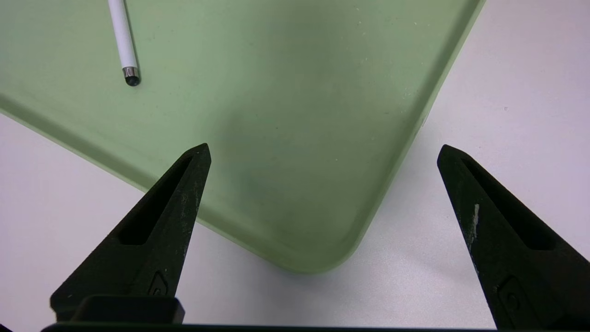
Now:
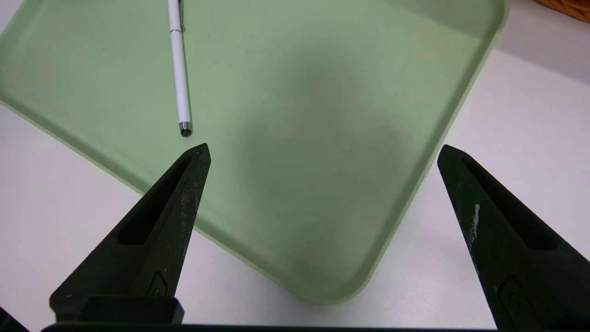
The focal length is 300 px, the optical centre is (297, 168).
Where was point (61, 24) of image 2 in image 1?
out of view
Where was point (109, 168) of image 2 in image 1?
[46, 131]
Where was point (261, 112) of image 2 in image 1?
[222, 52]
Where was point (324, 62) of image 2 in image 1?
out of view
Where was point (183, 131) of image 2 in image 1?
[128, 78]
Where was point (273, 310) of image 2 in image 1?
[252, 282]
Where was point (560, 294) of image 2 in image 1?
on the gripper
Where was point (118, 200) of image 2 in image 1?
[63, 168]
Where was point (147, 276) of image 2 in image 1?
on the gripper
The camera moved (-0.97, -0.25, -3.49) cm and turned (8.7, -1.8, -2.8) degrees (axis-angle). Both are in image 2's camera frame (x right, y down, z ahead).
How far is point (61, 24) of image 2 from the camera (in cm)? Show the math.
Same point in image 1: out of view, so can't triangulate
Depth by eye: about 27.6 cm
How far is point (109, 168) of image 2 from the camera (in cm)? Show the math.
Same point in image 1: (46, 131)
Lens distortion: small
Corrected for the turn = (46, 131) rotated by (-8.7, 1.8, 2.8) degrees = (65, 166)
Parallax in x = 65 - 109 = -44 px
Pixels from centre = 65 - 297 = -232 px
Depth = (focal length * move right - pixels from centre * move ahead) / parallax = (300 * (-0.97) - (-232) * (-3.49)) / (-44) = (-291 - 809.68) / (-44) = -1100.68 / (-44) = 25.0 cm
